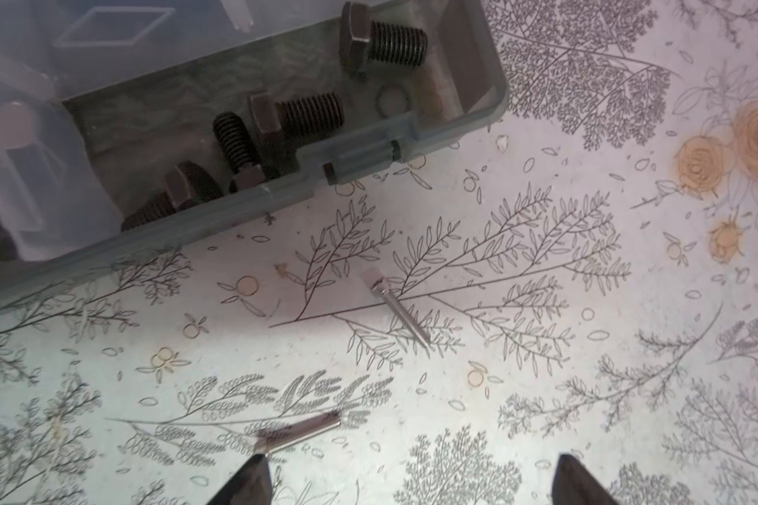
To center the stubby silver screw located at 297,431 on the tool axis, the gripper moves 5.0 cm to the left and 5.0 cm down.
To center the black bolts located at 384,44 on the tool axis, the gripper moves 1.3 cm to the left and 8.6 cm up.
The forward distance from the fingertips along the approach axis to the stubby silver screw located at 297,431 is 5.2 cm.
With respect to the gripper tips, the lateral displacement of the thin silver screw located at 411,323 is 0.2 cm to the left.
